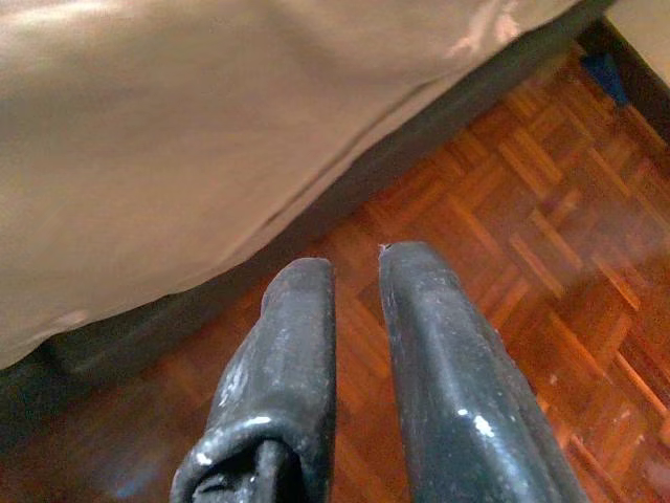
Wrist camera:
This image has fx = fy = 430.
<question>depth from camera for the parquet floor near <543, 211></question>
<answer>Approximately 87.7 cm.</answer>
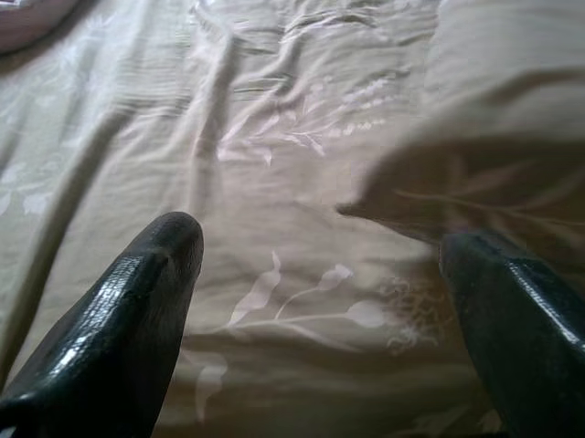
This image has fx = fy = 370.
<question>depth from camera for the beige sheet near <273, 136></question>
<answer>Approximately 40.2 cm.</answer>
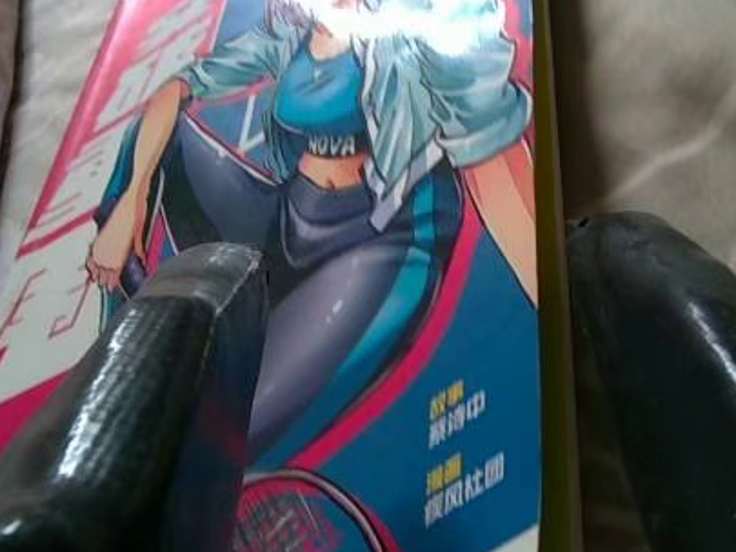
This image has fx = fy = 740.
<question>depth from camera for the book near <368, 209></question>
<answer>Approximately 13.5 cm.</answer>
